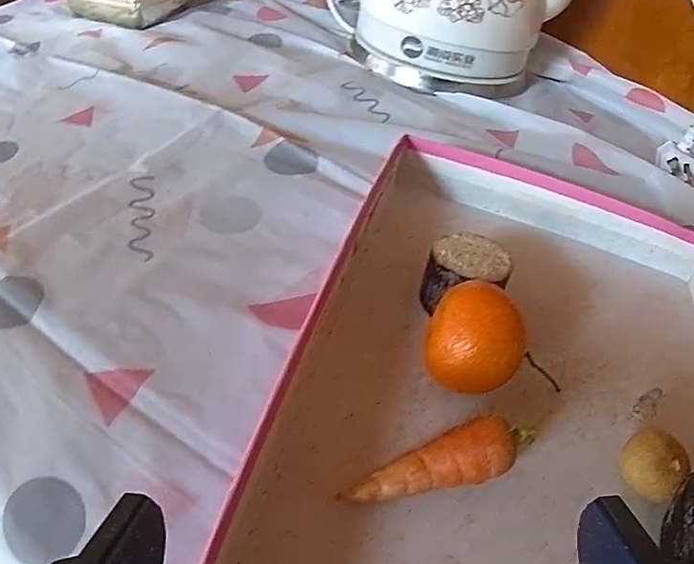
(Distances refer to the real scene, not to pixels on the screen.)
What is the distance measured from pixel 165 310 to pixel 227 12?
0.395 m

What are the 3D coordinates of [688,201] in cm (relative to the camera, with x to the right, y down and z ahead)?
(23.2, -6.0, 34.9)

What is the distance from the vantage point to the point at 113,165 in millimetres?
307

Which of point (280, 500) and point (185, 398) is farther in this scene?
point (185, 398)

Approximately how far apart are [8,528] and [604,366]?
24.4cm

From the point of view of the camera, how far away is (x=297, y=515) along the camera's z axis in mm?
172

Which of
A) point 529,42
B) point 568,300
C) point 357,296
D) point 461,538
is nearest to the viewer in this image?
point 461,538

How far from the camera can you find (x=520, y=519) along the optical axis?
0.180 meters

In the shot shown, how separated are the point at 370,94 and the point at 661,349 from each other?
0.854 feet

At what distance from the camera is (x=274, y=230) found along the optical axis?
0.919 feet

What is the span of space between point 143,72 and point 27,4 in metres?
0.284

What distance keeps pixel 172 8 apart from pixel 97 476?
46.8 cm

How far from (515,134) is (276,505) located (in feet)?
1.012

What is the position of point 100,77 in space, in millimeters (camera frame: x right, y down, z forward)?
(-183, -155, 390)

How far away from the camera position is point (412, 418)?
0.205 metres

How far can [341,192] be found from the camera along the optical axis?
0.310m

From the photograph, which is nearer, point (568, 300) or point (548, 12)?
point (568, 300)

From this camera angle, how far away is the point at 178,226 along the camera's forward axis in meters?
0.273

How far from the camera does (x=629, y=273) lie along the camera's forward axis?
0.963 ft

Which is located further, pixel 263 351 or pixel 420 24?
pixel 420 24

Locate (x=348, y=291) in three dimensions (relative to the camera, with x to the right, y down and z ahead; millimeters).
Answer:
(1, 4, 245)

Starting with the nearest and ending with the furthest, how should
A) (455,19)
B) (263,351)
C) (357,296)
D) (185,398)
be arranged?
1. (185,398)
2. (263,351)
3. (357,296)
4. (455,19)

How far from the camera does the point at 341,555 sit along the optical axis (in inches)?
6.43
